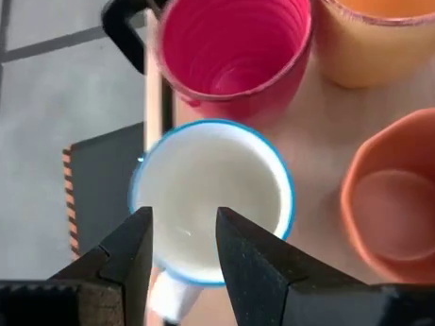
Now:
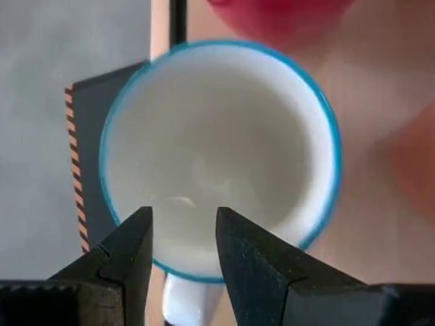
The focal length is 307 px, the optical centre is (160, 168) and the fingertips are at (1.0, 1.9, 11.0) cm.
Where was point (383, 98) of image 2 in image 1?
[324, 165]
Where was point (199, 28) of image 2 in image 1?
[184, 117]
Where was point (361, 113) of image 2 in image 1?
[309, 176]
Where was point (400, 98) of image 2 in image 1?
[336, 164]
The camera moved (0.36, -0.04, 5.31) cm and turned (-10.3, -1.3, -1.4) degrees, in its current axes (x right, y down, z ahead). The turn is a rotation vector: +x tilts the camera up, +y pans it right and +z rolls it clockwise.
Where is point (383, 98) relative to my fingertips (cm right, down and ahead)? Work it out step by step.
In image 1: (324, 165)
Lens distortion: small
Without the rotation = (324, 165) rotated by (10.3, 1.3, 1.4) degrees = (337, 113)
Disparity in x = 337 − 383 = -46 px
Pixels from centre = 337 − 160 = 177 px
Depth = (focal length × move right − pixels from centre × move ahead) ÷ disparity = (307 × 0.36 − 177 × 5.31) ÷ (-46) = (110.52 − 939.87) ÷ (-46) = -829.35 ÷ (-46) = 18.0 cm
Right of the camera ≈ 13.3 cm
Down from the camera ≈ -4.1 cm
From the fingertips = (right, down, depth) − fingertips = (13.3, -4.1, 18.0) − (1.0, 1.9, 11.0) = (12.3, -6.0, 7.0) cm
Between the fingers? no
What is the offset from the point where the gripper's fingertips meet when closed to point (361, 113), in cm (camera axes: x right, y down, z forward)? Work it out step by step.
In image 1: (309, 176)
Lens distortion: small
Without the rotation = (309, 176) rotated by (10.3, 1.3, 1.4) degrees = (320, 124)
Disparity in x = 320 − 361 = -41 px
Pixels from centre = 320 − 160 = 160 px
Depth = (focal length × move right − pixels from centre × move ahead) ÷ disparity = (307 × 0.36 − 160 × 5.31) ÷ (-41) = (110.52 − 849.6) ÷ (-41) = -739.08 ÷ (-41) = 18.0 cm
Right of the camera ≈ 12.0 cm
Down from the camera ≈ -3.2 cm
From the fingertips = (right, down, depth) − fingertips = (12.0, -3.2, 18.0) − (1.0, 1.9, 11.0) = (11.0, -5.1, 7.0) cm
Between the fingers? no
